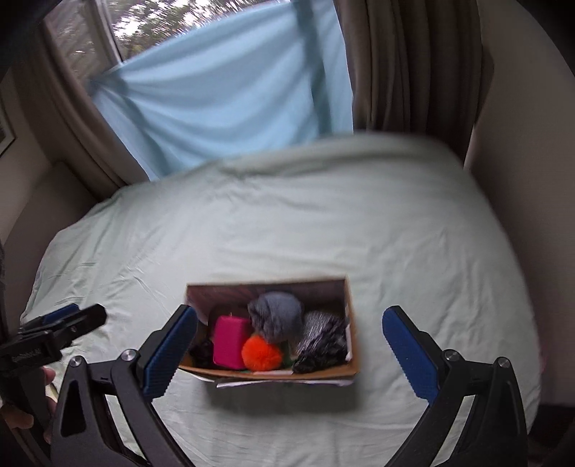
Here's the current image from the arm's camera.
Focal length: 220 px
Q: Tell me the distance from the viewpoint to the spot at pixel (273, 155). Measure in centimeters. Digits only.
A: 70.6
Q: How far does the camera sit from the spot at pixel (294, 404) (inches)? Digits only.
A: 12.7
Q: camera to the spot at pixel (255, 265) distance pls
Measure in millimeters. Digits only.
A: 518
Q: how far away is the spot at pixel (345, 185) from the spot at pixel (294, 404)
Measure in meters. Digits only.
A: 0.560
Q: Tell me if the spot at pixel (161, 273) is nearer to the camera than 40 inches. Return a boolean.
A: True
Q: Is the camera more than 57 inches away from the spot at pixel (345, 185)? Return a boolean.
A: False
